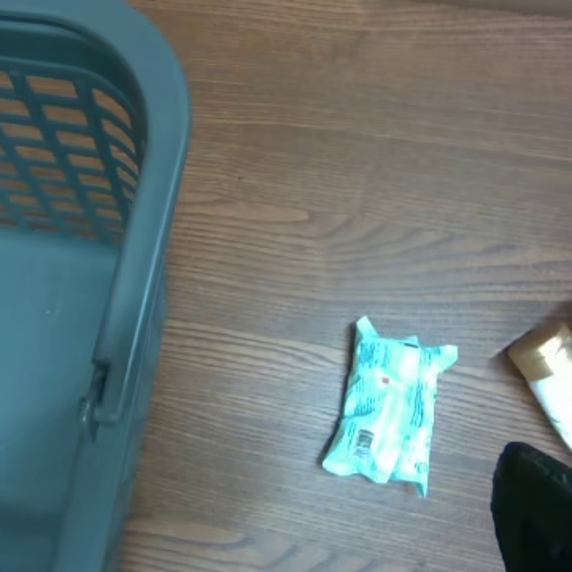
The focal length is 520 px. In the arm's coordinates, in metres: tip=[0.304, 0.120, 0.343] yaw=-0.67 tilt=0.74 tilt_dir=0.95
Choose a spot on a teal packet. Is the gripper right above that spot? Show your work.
Teal packet: at (380, 447)
Going straight down, the gripper lands at: (230, 443)
Error right in the image ~ 0.116 m
Error up in the image ~ -0.002 m
Image right, in the arm's axes = (cos(yaw), sin(yaw)) = (cos(-0.67), sin(-0.67)) = (0.784, -0.621)
Image up, in the arm's axes = (-sin(yaw), cos(yaw)) = (0.621, 0.784)
Move = error right * image right + error up * image up = 0.116 * (0.784, -0.621) + (-0.002) * (0.621, 0.784) = (0.090, -0.074) m
Target = tip + move = (0.304, 0.120) + (0.090, -0.074) = (0.394, 0.046) m
Distance to move = sqrt(0.090**2 + (-0.074)**2) = 0.117 m
Lined up (within 0.02 m)? 0.117 >= 0.02, so no
